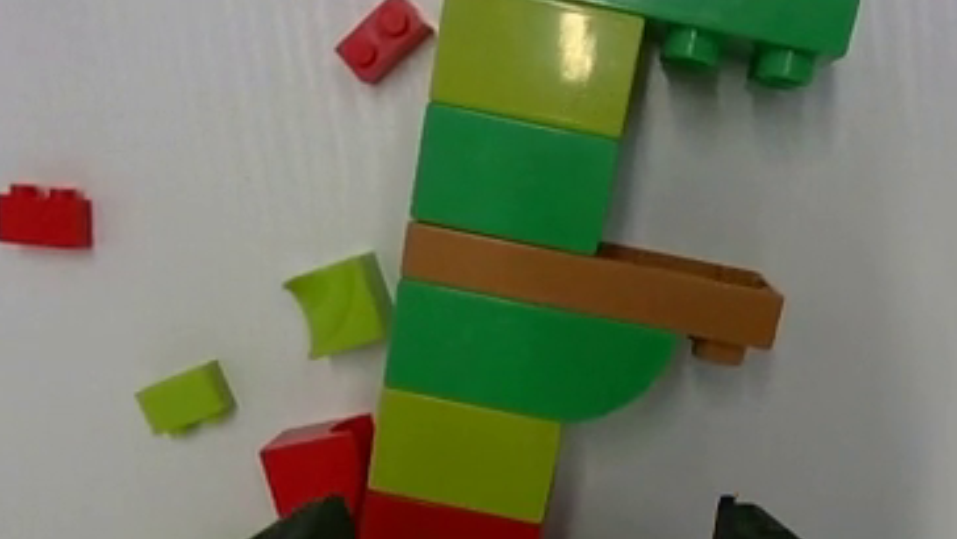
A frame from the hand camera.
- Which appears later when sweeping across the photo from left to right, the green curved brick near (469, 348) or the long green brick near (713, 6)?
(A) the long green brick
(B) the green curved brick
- A
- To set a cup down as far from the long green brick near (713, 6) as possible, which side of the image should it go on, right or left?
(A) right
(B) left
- B
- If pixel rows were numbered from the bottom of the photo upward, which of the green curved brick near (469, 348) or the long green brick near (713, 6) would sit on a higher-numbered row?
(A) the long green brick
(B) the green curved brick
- A
